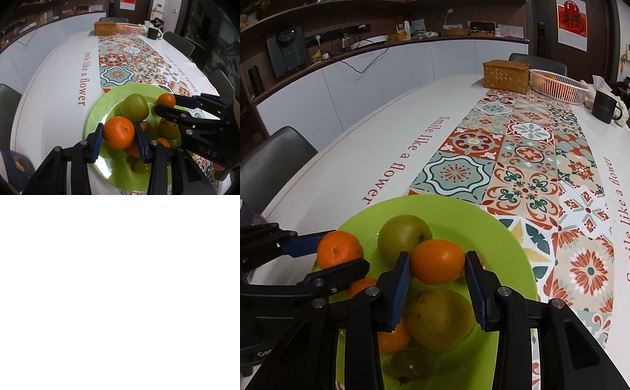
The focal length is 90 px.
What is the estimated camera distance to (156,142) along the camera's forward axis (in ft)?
0.246

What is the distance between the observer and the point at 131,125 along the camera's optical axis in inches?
4.18

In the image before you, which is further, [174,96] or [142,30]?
[142,30]

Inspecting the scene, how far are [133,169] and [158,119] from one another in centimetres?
11.0

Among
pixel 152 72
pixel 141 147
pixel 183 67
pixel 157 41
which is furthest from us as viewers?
pixel 157 41

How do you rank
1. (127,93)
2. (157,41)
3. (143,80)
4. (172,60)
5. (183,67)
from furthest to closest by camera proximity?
(157,41), (172,60), (183,67), (143,80), (127,93)

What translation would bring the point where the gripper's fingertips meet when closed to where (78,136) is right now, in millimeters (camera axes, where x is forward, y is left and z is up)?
(18, 74, -29)

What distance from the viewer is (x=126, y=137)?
0.092 meters

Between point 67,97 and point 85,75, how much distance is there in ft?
0.279

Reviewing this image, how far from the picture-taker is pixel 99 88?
0.717 ft

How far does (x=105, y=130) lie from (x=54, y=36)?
1732mm

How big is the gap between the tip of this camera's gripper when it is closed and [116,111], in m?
0.046

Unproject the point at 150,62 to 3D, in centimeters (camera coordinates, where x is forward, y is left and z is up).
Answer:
(31.7, -12.2, 15.2)

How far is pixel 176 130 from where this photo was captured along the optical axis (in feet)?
0.386

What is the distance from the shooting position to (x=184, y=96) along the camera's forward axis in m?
0.121

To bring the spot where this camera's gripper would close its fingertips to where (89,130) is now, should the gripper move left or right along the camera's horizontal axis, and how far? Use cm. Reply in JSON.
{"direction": "left", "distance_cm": 4.8}

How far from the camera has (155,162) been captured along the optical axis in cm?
5.2

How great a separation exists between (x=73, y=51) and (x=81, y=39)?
0.685 ft

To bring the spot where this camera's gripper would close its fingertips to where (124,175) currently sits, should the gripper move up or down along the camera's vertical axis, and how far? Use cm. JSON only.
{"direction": "down", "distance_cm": 7.4}

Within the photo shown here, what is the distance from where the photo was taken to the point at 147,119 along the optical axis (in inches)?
6.81

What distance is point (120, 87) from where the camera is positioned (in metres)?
0.195

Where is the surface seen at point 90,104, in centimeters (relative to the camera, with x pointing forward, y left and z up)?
(19.0, 6.0, -0.6)

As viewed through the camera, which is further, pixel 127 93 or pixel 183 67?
pixel 183 67

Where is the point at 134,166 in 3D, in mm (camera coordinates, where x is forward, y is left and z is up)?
(120, -25, -103)

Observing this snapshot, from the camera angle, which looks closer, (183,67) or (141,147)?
(141,147)

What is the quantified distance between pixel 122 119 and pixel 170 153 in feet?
0.210

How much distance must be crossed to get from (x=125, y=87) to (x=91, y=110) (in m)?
0.088
